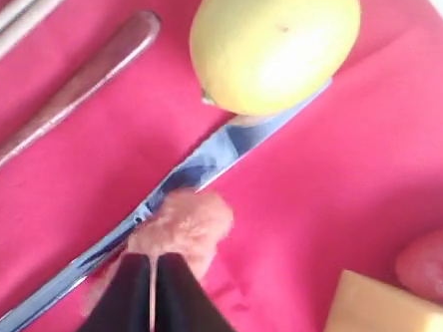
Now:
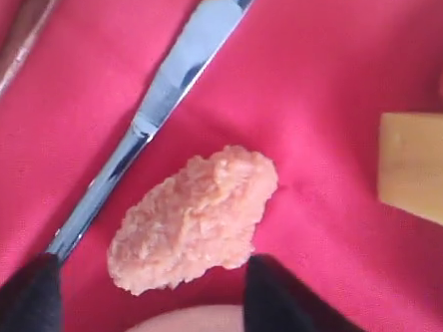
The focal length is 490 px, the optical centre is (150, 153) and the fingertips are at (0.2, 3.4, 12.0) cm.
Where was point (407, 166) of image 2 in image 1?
[353, 320]
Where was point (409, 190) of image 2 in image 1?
out of view
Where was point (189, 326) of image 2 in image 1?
out of view
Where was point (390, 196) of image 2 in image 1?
out of view
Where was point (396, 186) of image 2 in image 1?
out of view
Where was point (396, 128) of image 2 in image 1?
[353, 283]
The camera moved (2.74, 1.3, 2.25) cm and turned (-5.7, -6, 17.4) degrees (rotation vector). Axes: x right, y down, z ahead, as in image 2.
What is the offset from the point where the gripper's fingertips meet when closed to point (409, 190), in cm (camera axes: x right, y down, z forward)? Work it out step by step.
Same point in image 1: out of view, so can't triangulate
Depth ≈ 16.4 cm
Right of the camera = (x - centre x) · depth / focal length = (409 - 150) · 16.4 / 490 = 8.7 cm
Down from the camera = (y - centre y) · depth / focal length = (190 - 153) · 16.4 / 490 = 1.2 cm
Offset = (right, down, depth) - fingertips = (8.7, 1.2, 16.4) - (0.2, 3.4, 12.0) = (8.5, -2.2, 4.4) cm
Between the fingers? no
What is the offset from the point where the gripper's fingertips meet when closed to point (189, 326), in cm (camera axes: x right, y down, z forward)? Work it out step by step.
Same point in image 1: out of view, so can't triangulate
Depth ≈ 18.9 cm
Right of the camera = (x - centre x) · depth / focal length = (189 - 150) · 18.9 / 490 = 1.5 cm
Down from the camera = (y - centre y) · depth / focal length = (326 - 153) · 18.9 / 490 = 6.7 cm
Offset = (right, down, depth) - fingertips = (1.5, 6.7, 18.9) - (0.2, 3.4, 12.0) = (1.3, 3.3, 6.9) cm
Between the fingers? no
